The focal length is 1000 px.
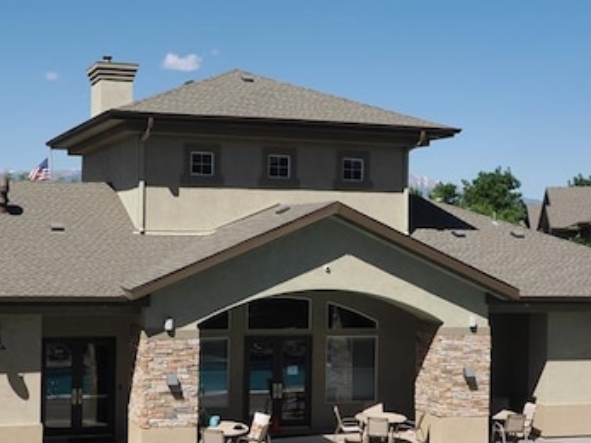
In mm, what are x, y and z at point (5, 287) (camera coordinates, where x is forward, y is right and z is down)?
(20159, -5918, 1342)

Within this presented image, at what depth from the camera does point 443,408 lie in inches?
914

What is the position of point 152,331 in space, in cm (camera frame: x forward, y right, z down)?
(2055, -295, 227)

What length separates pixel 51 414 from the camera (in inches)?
881

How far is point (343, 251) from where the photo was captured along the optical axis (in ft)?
72.6

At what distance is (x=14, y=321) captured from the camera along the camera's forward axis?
20.4 meters

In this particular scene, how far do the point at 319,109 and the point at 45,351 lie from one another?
8895 millimetres

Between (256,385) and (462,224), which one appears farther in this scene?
(462,224)

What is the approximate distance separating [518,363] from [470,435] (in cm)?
354

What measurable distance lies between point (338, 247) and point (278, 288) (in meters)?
1.63

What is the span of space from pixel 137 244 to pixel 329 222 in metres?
4.65

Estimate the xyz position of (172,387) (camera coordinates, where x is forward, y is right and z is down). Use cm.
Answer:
(2057, -253, 343)

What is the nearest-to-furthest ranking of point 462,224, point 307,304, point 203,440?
point 203,440
point 307,304
point 462,224

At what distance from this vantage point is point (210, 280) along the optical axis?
68.6ft

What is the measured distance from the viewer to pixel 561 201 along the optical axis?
61.2m

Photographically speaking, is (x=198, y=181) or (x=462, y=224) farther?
(x=462, y=224)

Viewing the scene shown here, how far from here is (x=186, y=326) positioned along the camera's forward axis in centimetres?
2077

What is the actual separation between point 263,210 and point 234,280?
350 cm

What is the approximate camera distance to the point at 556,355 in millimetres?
25183

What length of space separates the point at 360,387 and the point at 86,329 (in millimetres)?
7140

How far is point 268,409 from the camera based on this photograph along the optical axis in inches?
956

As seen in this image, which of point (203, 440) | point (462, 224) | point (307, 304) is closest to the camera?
point (203, 440)

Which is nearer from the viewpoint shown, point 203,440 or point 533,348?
point 203,440
